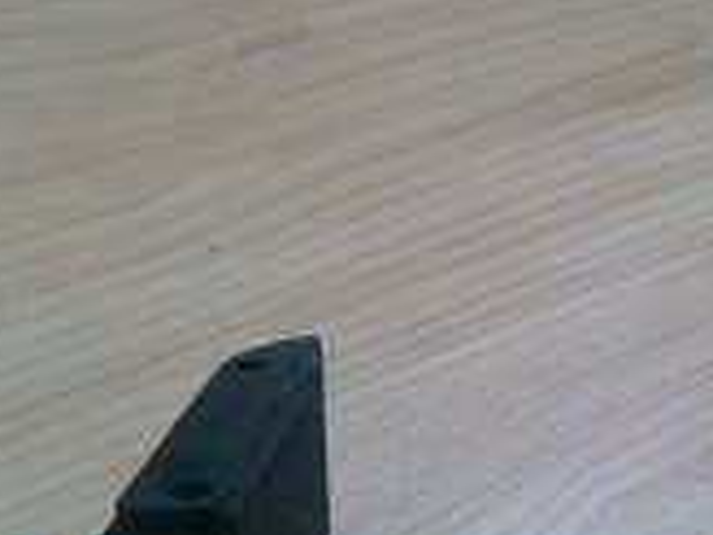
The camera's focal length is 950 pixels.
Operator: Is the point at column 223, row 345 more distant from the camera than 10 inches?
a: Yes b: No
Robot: b: No
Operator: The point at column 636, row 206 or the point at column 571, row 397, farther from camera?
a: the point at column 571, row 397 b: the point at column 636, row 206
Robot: b: the point at column 636, row 206
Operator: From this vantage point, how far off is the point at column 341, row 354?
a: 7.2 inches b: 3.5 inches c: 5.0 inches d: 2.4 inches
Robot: a: 7.2 inches
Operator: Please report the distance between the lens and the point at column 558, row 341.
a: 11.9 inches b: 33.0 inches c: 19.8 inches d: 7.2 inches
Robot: d: 7.2 inches
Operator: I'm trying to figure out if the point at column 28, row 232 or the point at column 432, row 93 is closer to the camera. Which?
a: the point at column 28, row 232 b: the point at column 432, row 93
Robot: a: the point at column 28, row 232
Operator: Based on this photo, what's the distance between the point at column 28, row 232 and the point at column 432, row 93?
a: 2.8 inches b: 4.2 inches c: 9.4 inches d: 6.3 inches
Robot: b: 4.2 inches
